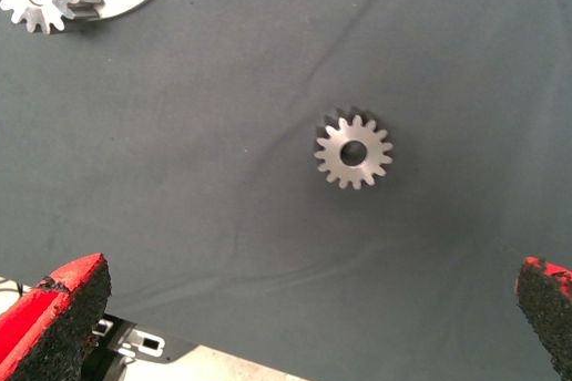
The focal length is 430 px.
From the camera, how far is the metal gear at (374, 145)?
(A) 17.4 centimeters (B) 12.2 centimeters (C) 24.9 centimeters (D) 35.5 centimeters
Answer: C
